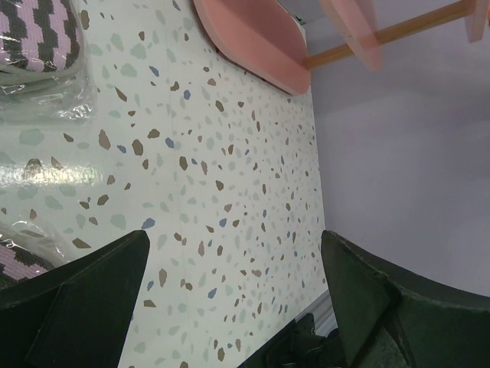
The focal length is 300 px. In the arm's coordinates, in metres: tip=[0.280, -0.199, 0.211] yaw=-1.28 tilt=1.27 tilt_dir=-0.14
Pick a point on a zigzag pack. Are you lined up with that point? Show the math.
Zigzag pack: pixel (42, 31)
Spot straight below the gripper: (55, 241)
Error right in the image ≈ -0.052 m
Error up in the image ≈ 0.150 m
Image right, in the arm's axes = (cos(yaw), sin(yaw)) = (cos(-1.28), sin(-1.28)) = (0.287, -0.958)
Image up, in the arm's axes = (-sin(yaw), cos(yaw)) = (0.958, 0.287)
Move = error right × image right + error up × image up = -0.052 × (0.287, -0.958) + 0.150 × (0.958, 0.287) = (0.129, 0.093) m
New position = tip + move = (0.280, -0.199) + (0.129, 0.093) = (0.409, -0.106) m
Distance to move = √(0.129² + 0.093²) = 0.159 m
Lined up (within 0.02 m)? 0.159 ≥ 0.02, so no
